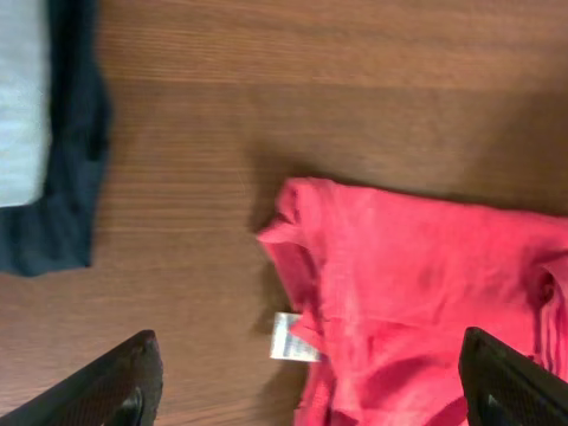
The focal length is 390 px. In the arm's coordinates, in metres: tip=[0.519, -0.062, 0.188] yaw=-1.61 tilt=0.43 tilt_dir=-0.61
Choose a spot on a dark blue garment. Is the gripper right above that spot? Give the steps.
Dark blue garment: at (26, 240)
Spot straight below the gripper: (247, 234)
Offset right in the image ≈ -0.130 m
Offset up in the image ≈ 0.004 m
Image right, in the arm's axes = (cos(yaw), sin(yaw)) = (cos(-1.61), sin(-1.61)) = (-0.039, -0.999)
Image up, in the arm's axes = (-sin(yaw), cos(yaw)) = (0.999, -0.039)
Move = offset right · image right + offset up · image up = -0.130 · (-0.039, -0.999) + 0.004 · (0.999, -0.039) = (0.009, 0.130) m
Goal = tip + move = (0.519, -0.062) + (0.009, 0.130) = (0.528, 0.068) m
Length of the move = √(0.009² + 0.130²) = 0.130 m
Lined up (within 0.02 m)? 0.130 ≥ 0.02, so no
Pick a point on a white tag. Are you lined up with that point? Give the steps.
White tag: at (290, 348)
Spot straight below the gripper: (247, 234)
Offset right in the image ≈ 0.031 m
Offset up in the image ≈ -0.088 m
Image right, in the arm's axes = (cos(yaw), sin(yaw)) = (cos(-1.61), sin(-1.61)) = (-0.039, -0.999)
Image up, in the arm's axes = (-sin(yaw), cos(yaw)) = (0.999, -0.039)
Move = offset right · image right + offset up · image up = 0.031 · (-0.039, -0.999) + (-0.088) · (0.999, -0.039) = (-0.089, -0.028) m
Goal = tip + move = (0.519, -0.062) + (-0.089, -0.028) = (0.430, -0.090) m
Length of the move = √((-0.089)² + (-0.028)²) = 0.093 m
Lined up (within 0.02 m)? 0.093 ≥ 0.02, so no
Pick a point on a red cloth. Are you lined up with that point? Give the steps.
Red cloth: at (405, 268)
Spot straight below the gripper: (247, 234)
Offset right in the image ≈ 0.118 m
Offset up in the image ≈ -0.025 m
Image right, in the arm's axes = (cos(yaw), sin(yaw)) = (cos(-1.61), sin(-1.61)) = (-0.039, -0.999)
Image up, in the arm's axes = (-sin(yaw), cos(yaw)) = (0.999, -0.039)
Move = offset right · image right + offset up · image up = 0.118 · (-0.039, -0.999) + (-0.025) · (0.999, -0.039) = (-0.030, -0.117) m
Goal = tip + move = (0.519, -0.062) + (-0.030, -0.117) = (0.489, -0.179) m
Length of the move = √((-0.030)² + (-0.117)²) = 0.121 m
Lined up (within 0.02 m)? 0.121 ≥ 0.02, so no
